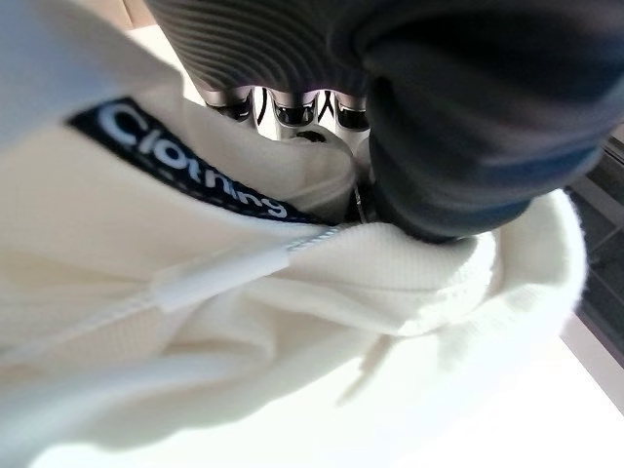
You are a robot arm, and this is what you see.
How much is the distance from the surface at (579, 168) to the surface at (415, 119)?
around 38 millimeters
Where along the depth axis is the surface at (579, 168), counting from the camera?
around 66 millimeters
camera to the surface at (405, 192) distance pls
around 81 millimeters
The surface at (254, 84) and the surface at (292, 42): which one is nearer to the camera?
the surface at (292, 42)
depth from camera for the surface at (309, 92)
around 110 millimeters
